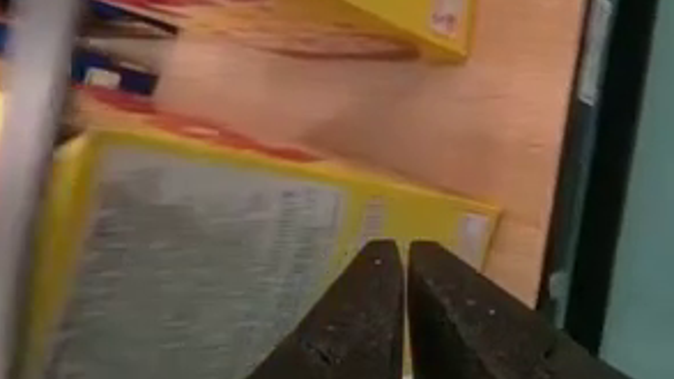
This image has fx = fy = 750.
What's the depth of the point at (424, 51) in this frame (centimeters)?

19.0 cm.

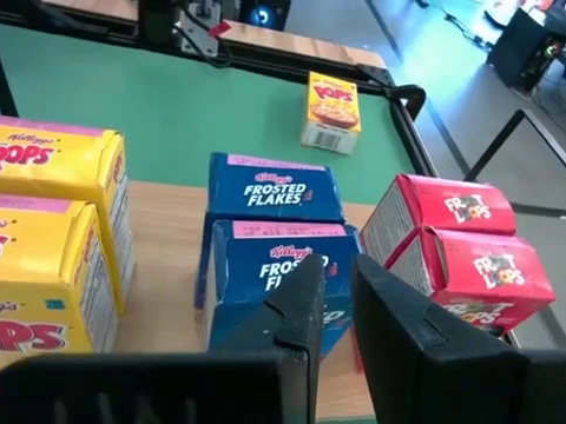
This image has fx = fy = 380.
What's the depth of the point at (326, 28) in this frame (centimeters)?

269.3 cm.

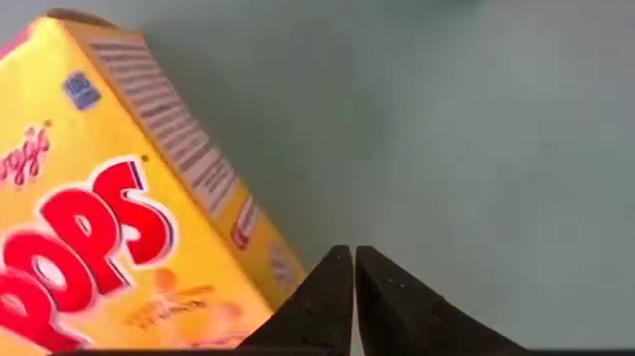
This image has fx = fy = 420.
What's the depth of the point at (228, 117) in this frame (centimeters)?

13.0 cm.

